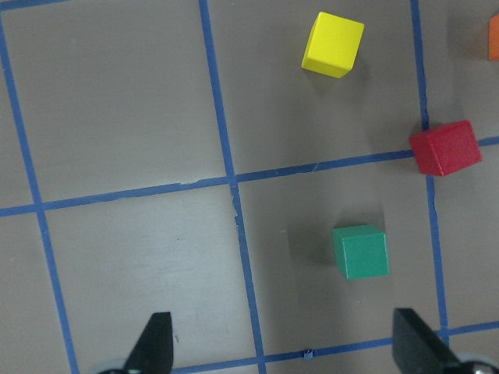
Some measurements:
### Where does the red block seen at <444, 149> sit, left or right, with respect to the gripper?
Easy: right.

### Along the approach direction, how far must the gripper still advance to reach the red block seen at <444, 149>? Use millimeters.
Around 242 millimeters forward.

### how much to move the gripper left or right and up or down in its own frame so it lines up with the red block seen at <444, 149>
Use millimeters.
Move the gripper 195 millimeters right and 72 millimeters up.

